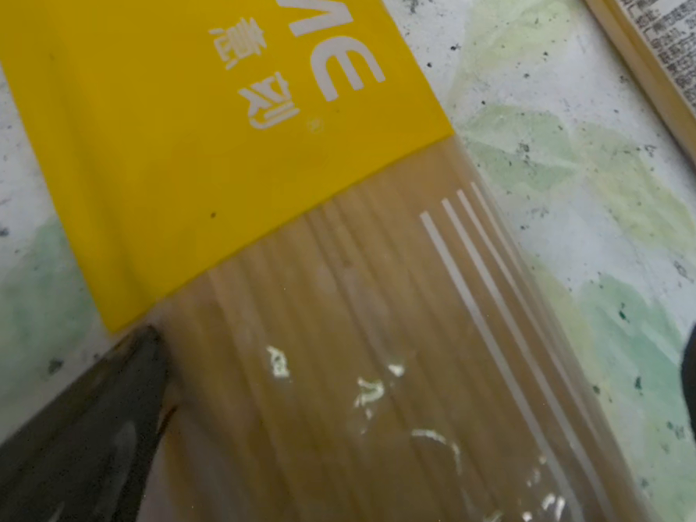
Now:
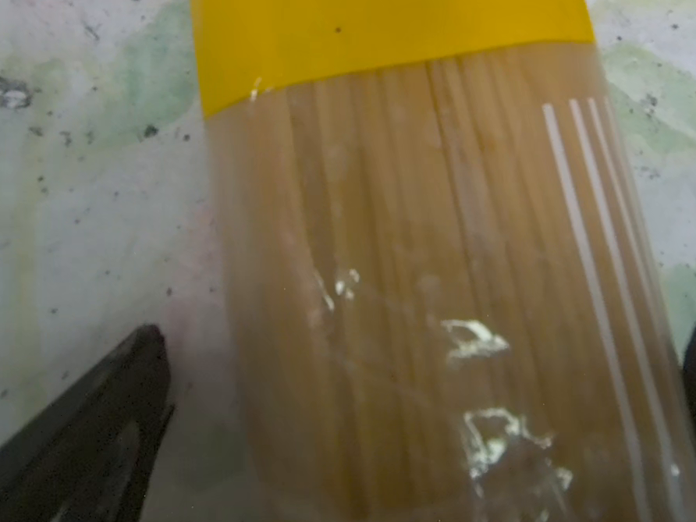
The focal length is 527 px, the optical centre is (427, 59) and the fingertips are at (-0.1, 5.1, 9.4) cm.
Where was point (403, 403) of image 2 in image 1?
out of view
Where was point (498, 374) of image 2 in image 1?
[439, 484]
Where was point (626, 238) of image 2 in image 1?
[524, 299]
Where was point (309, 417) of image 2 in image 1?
out of view
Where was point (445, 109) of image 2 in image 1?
[333, 253]
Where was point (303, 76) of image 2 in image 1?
[193, 270]
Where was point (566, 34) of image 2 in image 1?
[427, 139]
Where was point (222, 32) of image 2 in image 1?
[105, 254]
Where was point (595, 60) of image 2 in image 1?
[458, 148]
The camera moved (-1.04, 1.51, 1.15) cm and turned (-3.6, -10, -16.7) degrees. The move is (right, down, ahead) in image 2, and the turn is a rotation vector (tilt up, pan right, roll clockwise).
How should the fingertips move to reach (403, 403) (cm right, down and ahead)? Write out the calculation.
Match in image 1: out of view, so can't triangulate
Depth ≈ 7.8 cm
Right of the camera ≈ -0.4 cm
Down from the camera ≈ 4.7 cm
From the fingertips = (right, down, depth) − fingertips = (-0.4, 4.7, 7.8) − (-0.1, 5.1, 9.4) = (-0.3, -0.4, -1.6) cm
Would the fingertips close on that exact spot? maybe
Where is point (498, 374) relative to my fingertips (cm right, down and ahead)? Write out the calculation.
Match in image 1: (439, 484)
Lens distortion: small, but non-square pixels can throw off triangulation
Depth ≈ 8.0 cm
Right of the camera ≈ 1.1 cm
Down from the camera ≈ 4.5 cm
From the fingertips = (right, down, depth) − fingertips = (1.1, 4.5, 8.0) − (-0.1, 5.1, 9.4) = (1.2, -0.6, -1.4) cm
Would the fingertips close on that exact spot? maybe
